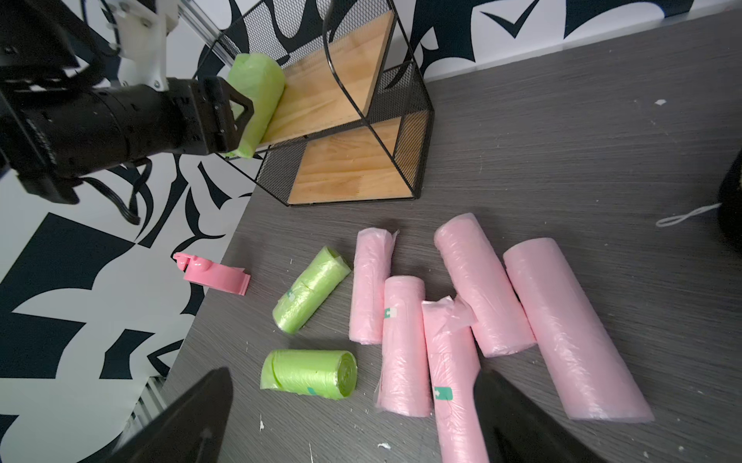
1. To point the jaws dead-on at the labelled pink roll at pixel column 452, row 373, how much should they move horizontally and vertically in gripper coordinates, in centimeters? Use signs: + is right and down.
8.8, 13.1
